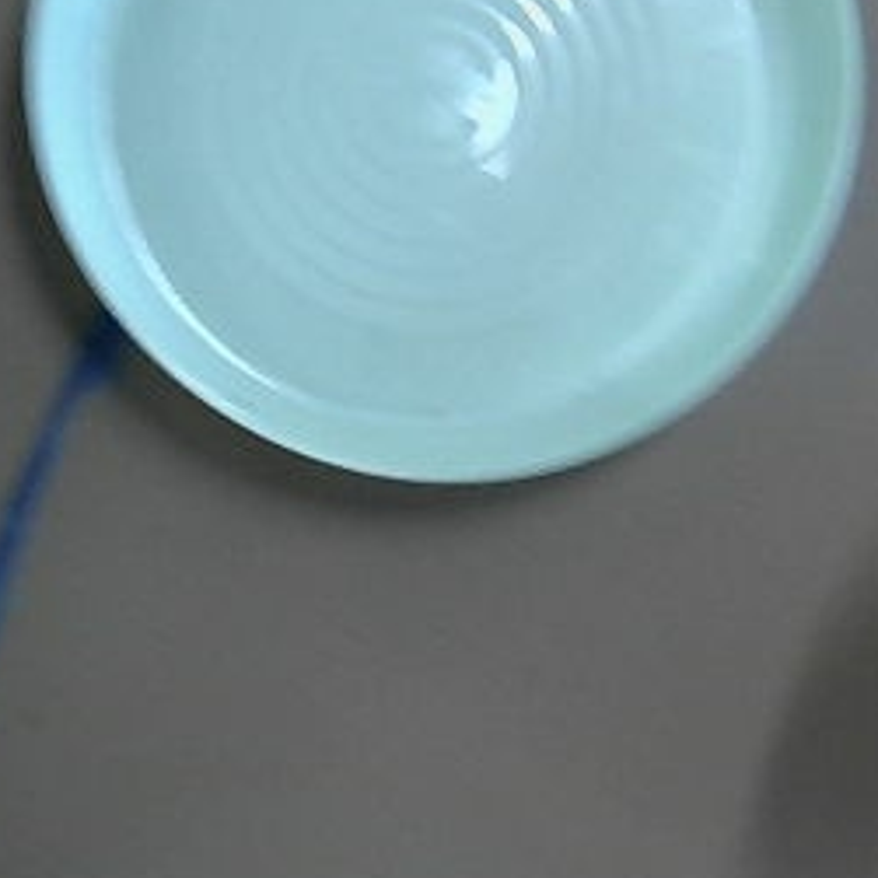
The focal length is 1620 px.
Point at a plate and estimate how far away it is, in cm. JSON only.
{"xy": [445, 40], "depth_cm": 37.4}
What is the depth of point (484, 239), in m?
0.37
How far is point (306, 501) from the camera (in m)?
0.37
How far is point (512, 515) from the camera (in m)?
0.38
